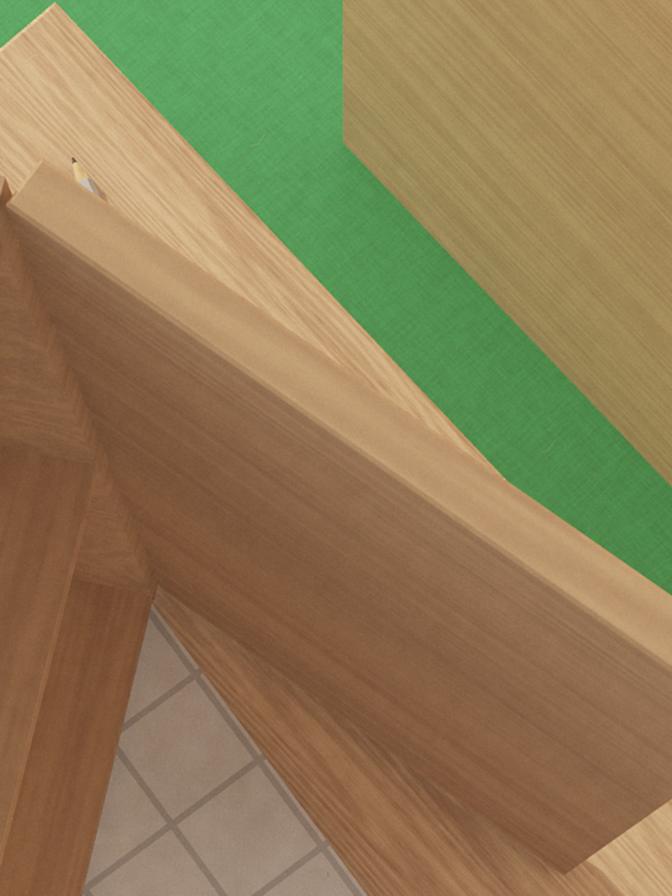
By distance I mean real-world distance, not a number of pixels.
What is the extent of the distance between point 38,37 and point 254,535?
1.493 ft

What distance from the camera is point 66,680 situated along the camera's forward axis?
1196 millimetres

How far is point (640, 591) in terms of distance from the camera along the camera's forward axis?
2.081 ft

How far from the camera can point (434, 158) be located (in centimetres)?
173.7

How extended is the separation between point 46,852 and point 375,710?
17.5 centimetres

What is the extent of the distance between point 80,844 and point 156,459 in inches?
14.04

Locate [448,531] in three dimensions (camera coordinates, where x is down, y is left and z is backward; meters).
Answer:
(0.019, -0.026, -0.656)

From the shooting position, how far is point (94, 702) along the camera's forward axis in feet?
3.919

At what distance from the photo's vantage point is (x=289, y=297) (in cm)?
124.4

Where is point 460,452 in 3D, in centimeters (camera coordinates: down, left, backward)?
(0.1, -2.8, -64.1)

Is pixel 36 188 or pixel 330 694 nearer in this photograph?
pixel 36 188

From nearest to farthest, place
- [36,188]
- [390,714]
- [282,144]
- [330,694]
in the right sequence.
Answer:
[36,188] < [390,714] < [330,694] < [282,144]

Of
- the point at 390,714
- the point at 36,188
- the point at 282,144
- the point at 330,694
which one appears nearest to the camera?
the point at 36,188

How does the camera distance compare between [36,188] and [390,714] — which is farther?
[390,714]

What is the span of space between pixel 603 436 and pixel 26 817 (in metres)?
0.759

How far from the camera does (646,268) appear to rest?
1.537 m

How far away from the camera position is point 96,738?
1191mm

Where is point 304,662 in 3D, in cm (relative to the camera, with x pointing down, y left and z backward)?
(8.3, 1.2, -110.8)

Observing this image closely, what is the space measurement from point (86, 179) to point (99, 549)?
20.9 centimetres

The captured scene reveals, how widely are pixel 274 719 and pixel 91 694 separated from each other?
0.255 feet

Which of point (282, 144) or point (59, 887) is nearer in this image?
point (59, 887)

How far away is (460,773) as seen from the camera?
1.095m

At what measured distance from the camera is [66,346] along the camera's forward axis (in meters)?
0.784
